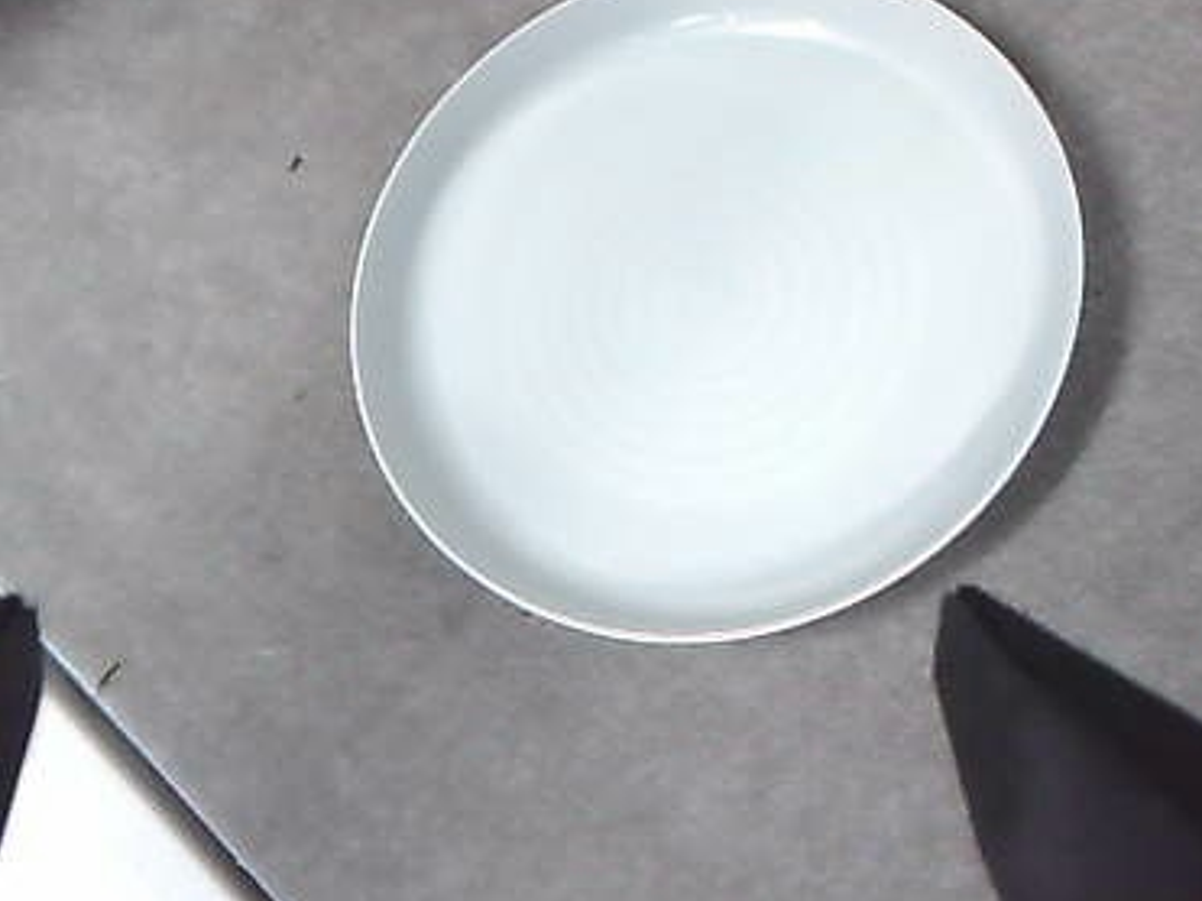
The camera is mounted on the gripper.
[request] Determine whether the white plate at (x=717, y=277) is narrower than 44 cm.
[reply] Yes
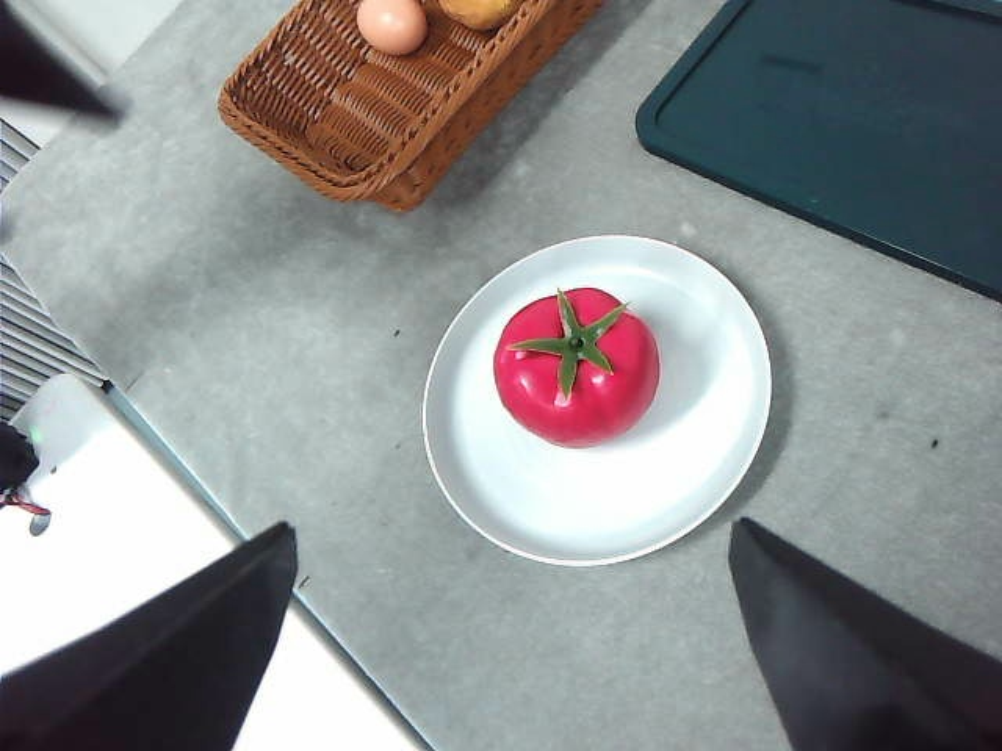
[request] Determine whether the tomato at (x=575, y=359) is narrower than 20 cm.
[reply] Yes
